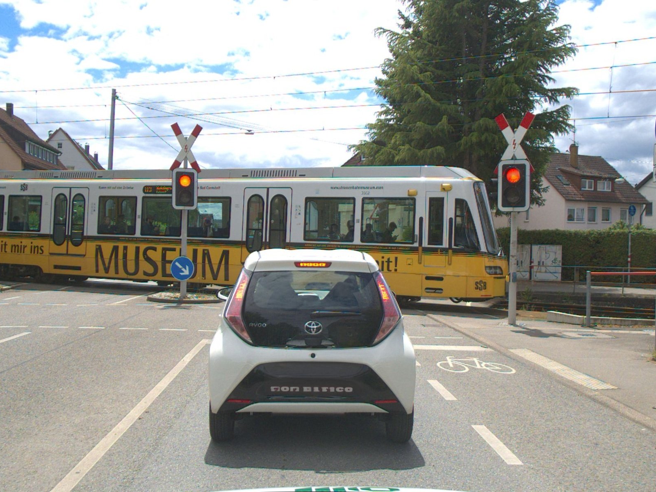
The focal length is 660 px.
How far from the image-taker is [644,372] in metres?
8.27

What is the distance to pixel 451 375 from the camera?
317 inches

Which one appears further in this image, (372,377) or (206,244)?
(206,244)

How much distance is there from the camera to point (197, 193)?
1983 centimetres

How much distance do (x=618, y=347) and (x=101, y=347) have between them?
7.77 meters

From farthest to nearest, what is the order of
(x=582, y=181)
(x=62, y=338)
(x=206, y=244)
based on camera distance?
(x=582, y=181), (x=206, y=244), (x=62, y=338)

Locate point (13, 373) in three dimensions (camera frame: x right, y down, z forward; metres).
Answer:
(-3.60, 1.40, 7.51)

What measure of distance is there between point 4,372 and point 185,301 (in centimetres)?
897

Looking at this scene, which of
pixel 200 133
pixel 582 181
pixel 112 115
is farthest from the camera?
pixel 582 181

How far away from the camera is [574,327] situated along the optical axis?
1309 cm

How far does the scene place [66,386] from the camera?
6967 millimetres

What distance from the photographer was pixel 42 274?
2263cm

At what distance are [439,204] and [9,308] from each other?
35.2ft

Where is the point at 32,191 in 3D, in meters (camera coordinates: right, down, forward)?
(-10.05, -1.75, 22.23)

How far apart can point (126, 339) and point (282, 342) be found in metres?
6.25

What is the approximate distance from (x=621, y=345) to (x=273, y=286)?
751 centimetres

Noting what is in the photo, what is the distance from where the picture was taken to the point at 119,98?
39.6m

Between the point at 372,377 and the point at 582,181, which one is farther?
the point at 582,181

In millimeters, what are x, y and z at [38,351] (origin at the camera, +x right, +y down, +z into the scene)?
(-4041, 1396, 9146)

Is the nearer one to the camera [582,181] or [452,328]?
[452,328]

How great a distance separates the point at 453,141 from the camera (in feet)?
92.7

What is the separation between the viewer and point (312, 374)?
509cm

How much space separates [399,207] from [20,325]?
9679 millimetres
